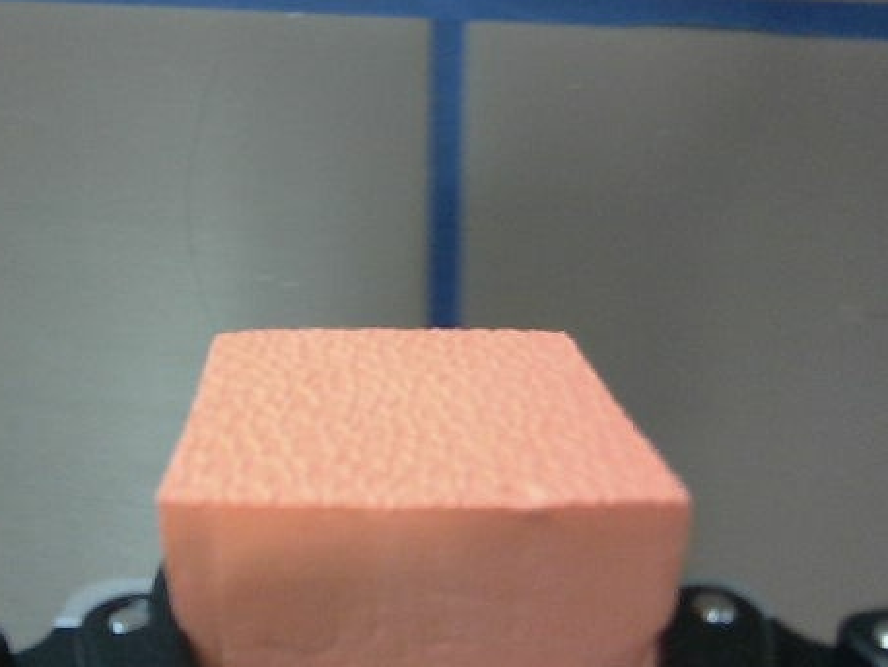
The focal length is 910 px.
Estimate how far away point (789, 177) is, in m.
0.245
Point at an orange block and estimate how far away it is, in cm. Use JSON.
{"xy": [424, 531], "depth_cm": 9.7}
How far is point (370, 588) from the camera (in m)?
0.100
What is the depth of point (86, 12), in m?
0.263
